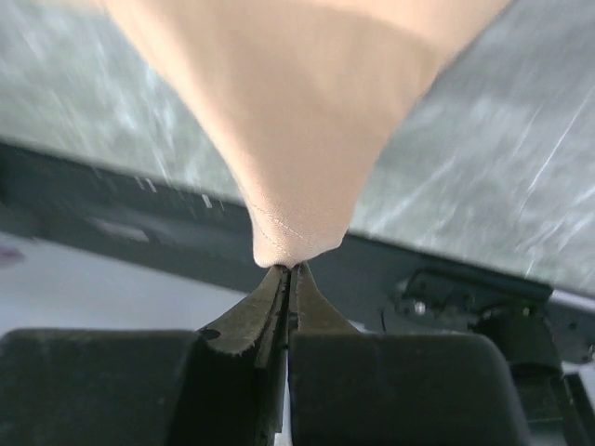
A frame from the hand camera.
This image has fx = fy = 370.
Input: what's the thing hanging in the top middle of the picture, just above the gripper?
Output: a piece of peach-coloured cloth
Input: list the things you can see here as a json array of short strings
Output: ["peach cloth", "black gripper fingers", "grey surface", "black bar"]
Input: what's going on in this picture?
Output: a black gripper is pinching the end of a peach-coloured cloth above a grey surface with a dark edge.
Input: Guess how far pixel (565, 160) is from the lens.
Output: ~24.4 cm.
